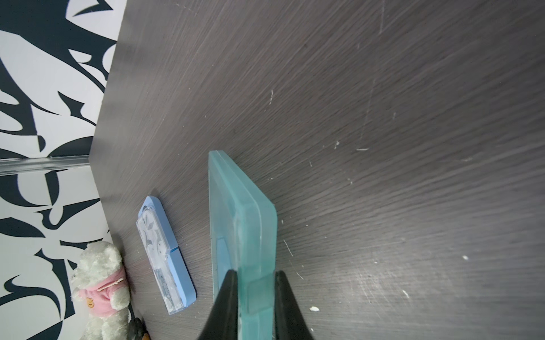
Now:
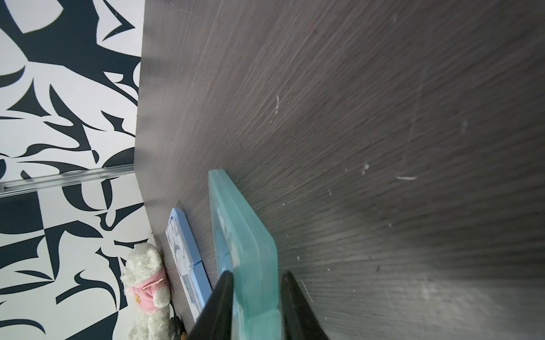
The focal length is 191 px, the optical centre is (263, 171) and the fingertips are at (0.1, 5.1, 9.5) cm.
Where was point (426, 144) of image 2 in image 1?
[374, 126]
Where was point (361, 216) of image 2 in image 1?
[332, 179]
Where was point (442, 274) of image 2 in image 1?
[381, 210]
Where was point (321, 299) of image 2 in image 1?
[300, 251]
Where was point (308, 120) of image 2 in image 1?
[297, 110]
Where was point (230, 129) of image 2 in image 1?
[224, 116]
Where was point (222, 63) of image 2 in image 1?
[220, 59]
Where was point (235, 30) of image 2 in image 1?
[237, 32]
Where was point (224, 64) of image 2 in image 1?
[222, 60]
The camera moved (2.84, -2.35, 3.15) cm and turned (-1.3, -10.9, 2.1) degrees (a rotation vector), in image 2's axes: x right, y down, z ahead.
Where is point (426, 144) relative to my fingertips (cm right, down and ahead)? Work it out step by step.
Match in image 1: (374, 126)
Lens distortion: small, but non-square pixels can throw off triangulation
Depth ≈ 8.0 cm
Right of the camera = (x − centre x) × depth / focal length = (426 − 263) × 8.0 / 191 = 6.8 cm
Down from the camera = (y − centre y) × depth / focal length = (144 − 171) × 8.0 / 191 = -1.1 cm
Offset = (right, down, depth) − fingertips = (6.8, -1.1, 8.0) − (0.1, 5.1, 9.5) = (6.7, -6.2, -1.5) cm
Between the fingers? no
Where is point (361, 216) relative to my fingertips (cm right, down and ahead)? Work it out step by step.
Match in image 1: (332, 179)
Lens distortion: small
Without the rotation = (332, 179) rotated by (1.3, 10.9, -2.1) degrees = (377, 172)
Parallax in y = 172 − 216 = -44 px
Pixels from centre = 172 − 171 = 1 px
Depth = (focal length × move down − pixels from centre × move ahead) / parallax = (191 × (-2.35) − 1 × 3.15) / (-44) = (-448.85 − 3.15) / (-44) = -452 / (-44) = 10.3 cm
Right of the camera = (x − centre x) × depth / focal length = (361 − 263) × 10.3 / 191 = 5.3 cm
Down from the camera = (y − centre y) × depth / focal length = (216 − 171) × 10.3 / 191 = 2.4 cm
Offset = (right, down, depth) − fingertips = (5.3, 2.4, 10.3) − (0.1, 5.1, 9.5) = (5.2, -2.7, 0.8) cm
Between the fingers? no
